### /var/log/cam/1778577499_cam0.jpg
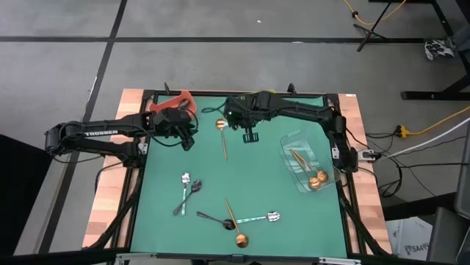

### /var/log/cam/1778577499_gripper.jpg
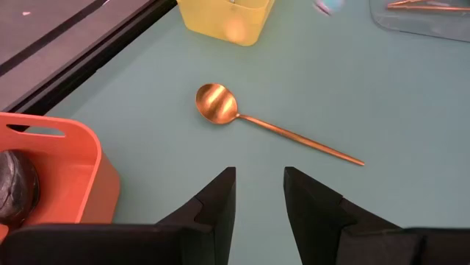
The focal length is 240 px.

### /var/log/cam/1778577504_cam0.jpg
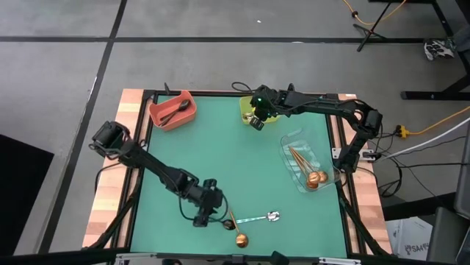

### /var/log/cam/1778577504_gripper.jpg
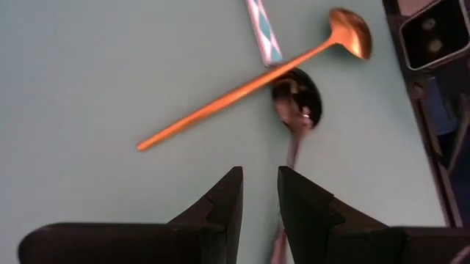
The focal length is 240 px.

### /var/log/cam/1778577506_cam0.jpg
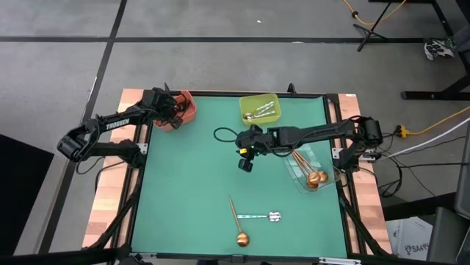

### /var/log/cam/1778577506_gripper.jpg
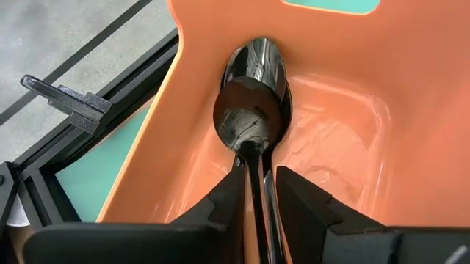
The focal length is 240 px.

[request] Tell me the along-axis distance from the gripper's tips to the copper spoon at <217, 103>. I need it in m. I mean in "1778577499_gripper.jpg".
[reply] 0.167 m
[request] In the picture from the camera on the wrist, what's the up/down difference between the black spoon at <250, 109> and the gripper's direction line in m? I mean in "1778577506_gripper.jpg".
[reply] up 0.025 m
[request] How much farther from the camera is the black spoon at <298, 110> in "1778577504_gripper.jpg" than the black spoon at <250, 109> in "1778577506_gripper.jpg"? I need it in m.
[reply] 0.041 m
